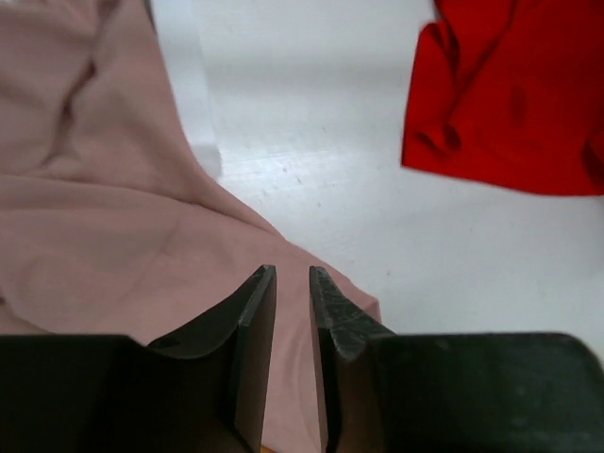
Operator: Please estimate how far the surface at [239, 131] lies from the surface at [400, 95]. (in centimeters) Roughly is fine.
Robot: 15 centimeters.
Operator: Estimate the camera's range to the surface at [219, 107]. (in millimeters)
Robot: 282 millimeters.
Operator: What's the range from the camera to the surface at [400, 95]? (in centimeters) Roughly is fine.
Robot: 33 centimeters.
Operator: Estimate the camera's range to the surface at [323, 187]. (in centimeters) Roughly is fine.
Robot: 30 centimeters.
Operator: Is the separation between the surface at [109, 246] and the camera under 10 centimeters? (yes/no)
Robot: No.
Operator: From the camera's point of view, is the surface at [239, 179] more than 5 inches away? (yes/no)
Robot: Yes.
